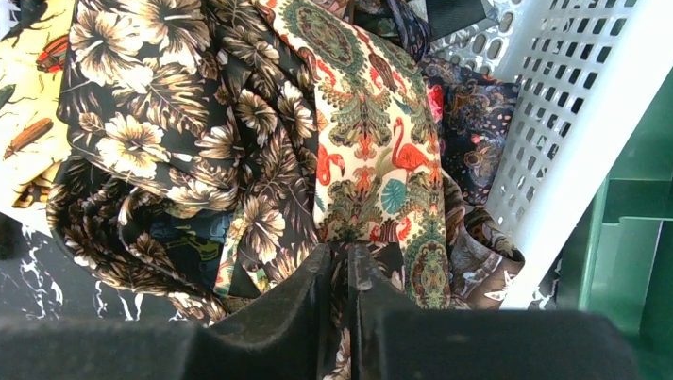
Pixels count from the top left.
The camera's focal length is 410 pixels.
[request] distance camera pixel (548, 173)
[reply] 16.6 centimetres
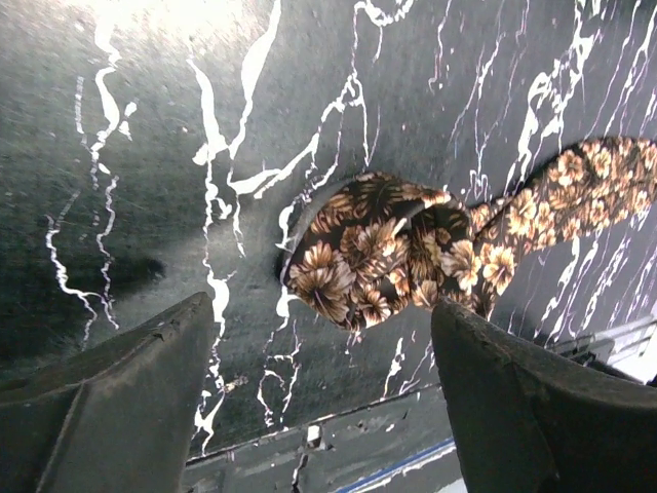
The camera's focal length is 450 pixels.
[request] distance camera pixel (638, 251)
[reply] 51.6 centimetres
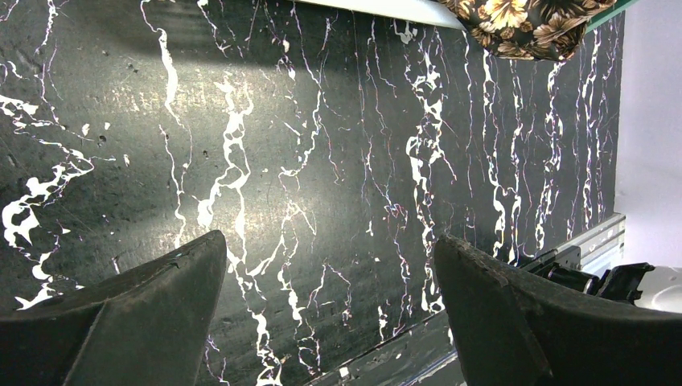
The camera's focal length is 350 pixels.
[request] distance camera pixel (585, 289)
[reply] 49.4 centimetres
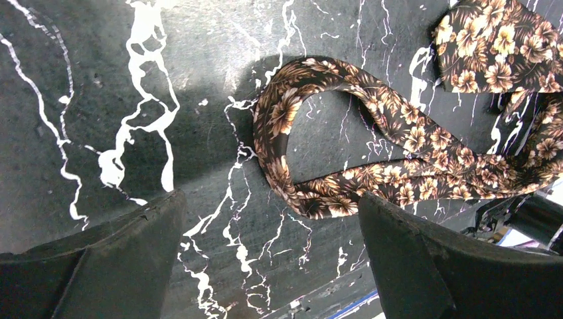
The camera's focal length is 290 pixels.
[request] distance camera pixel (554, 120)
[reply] 31.5 centimetres
